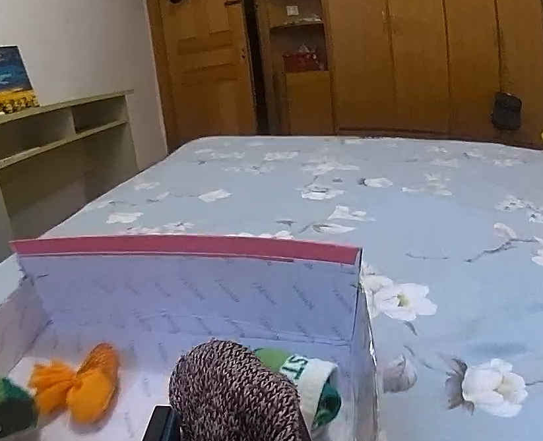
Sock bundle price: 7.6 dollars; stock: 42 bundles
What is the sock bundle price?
7.6 dollars
please estimate depth for the surface at (101, 42)
2.449 m.
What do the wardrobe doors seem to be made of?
The wardrobe doors seem to be made of wood.
How much farther from the camera is the surface at (309, 349) than the surface at (371, 422)?
0.108 m.
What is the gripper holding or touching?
A dark speckled knitted item
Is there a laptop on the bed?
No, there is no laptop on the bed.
Where along the depth axis is the blue floral bedsheet at (526, 267), counting from the camera?
0.430 m.
